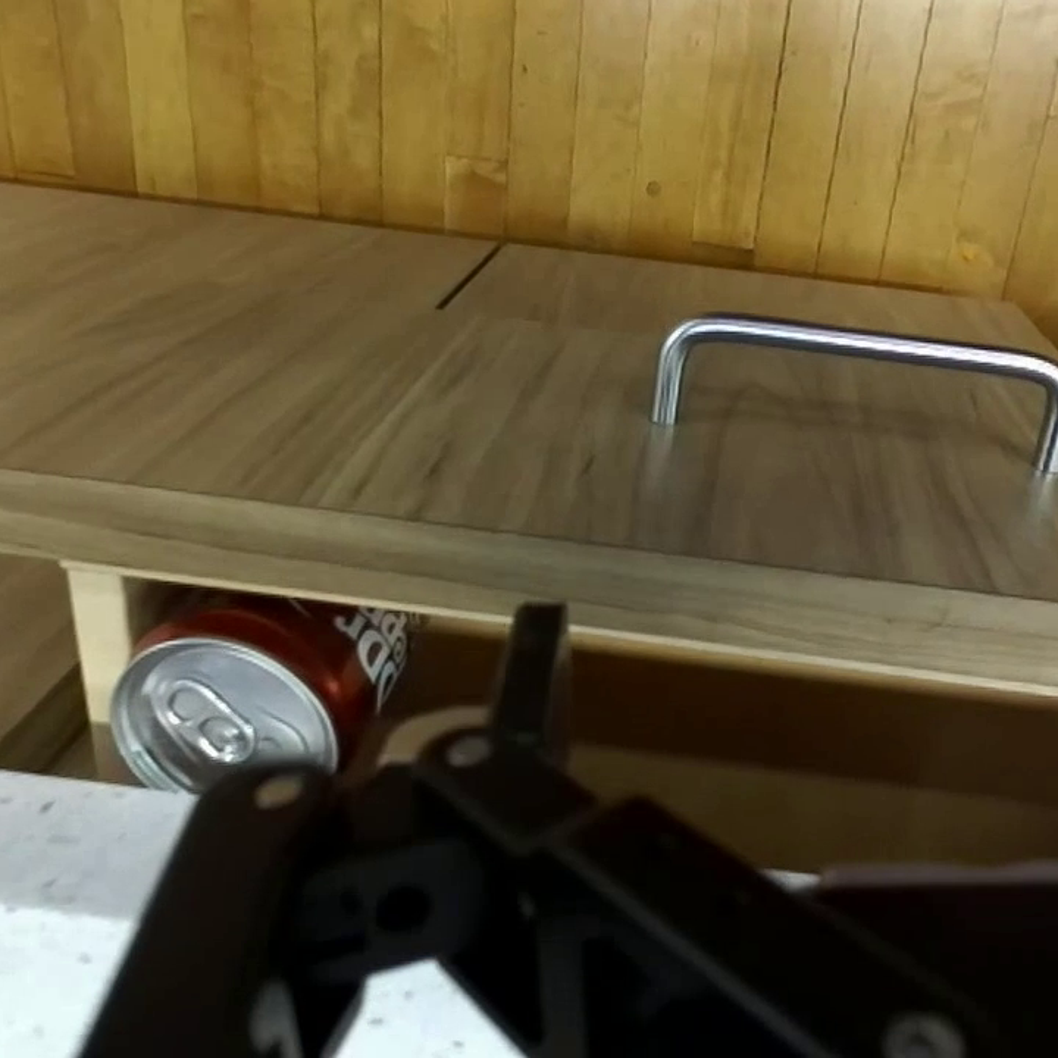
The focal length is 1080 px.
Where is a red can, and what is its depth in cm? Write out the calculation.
Pixel: (257, 681)
Opposite edges: (118, 685), (381, 705)
Apparent size = sqrt((381 - 118)^2 + (705 - 685)^2) = 264 px
True size ≈ 5.8 cm
Depth = focal length * true size / apparent size = 1080 * 5.8 / 264 = 23.7 cm
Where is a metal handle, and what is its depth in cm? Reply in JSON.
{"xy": [714, 328], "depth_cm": 27.6}
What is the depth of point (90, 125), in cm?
97.6
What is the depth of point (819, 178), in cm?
94.6
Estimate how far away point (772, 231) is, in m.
0.968
